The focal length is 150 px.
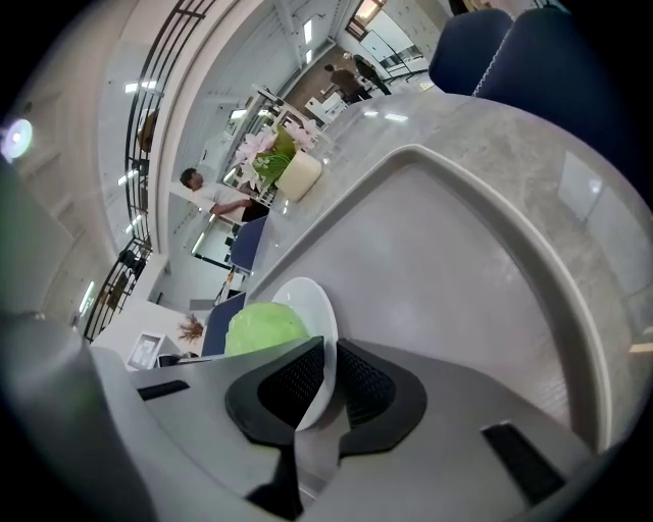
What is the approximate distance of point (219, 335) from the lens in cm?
48.1

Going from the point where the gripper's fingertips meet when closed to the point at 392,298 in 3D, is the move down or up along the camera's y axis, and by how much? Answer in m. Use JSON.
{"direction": "up", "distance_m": 0.031}

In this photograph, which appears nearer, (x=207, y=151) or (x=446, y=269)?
(x=446, y=269)

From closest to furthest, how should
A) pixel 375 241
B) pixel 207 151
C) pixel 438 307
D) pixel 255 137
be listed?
pixel 438 307
pixel 375 241
pixel 255 137
pixel 207 151

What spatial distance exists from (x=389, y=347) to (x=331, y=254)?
4.27 inches

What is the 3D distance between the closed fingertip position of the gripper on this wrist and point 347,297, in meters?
0.042

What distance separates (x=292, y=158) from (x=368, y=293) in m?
0.377

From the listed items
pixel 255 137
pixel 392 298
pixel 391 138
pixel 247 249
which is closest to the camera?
pixel 392 298

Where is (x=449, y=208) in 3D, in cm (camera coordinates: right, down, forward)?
(8.1, -3.9, 8.5)

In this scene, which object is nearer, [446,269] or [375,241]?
[446,269]

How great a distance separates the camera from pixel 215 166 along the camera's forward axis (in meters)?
1.858

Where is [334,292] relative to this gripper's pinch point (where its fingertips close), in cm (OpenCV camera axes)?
(1.2, -2.8, 3.7)

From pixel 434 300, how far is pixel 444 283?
11mm

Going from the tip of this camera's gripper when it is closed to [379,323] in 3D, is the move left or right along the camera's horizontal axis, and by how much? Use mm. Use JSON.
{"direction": "right", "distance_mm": 41}

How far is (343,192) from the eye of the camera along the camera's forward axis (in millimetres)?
234

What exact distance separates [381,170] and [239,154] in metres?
0.355

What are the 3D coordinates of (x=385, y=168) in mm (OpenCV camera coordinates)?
(56, -97, 134)

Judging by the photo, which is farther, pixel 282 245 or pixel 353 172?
pixel 282 245

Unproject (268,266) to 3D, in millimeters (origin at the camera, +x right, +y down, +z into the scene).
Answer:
(-155, 3, 385)

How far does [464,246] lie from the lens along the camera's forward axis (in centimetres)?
7.2

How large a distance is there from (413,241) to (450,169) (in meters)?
0.061

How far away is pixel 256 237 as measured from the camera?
2.439ft

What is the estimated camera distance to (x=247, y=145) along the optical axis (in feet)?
0.895

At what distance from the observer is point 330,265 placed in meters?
0.162

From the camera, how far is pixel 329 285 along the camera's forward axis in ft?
0.499

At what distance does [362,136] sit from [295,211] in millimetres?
241

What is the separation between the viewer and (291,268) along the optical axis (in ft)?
0.752
